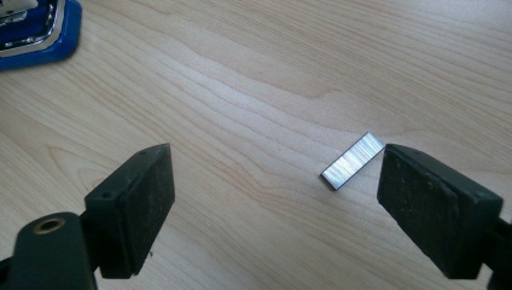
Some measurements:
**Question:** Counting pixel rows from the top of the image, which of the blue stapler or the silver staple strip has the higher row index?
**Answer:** The silver staple strip

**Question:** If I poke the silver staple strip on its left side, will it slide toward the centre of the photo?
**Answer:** No

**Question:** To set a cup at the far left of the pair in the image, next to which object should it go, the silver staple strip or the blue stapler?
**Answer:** The blue stapler

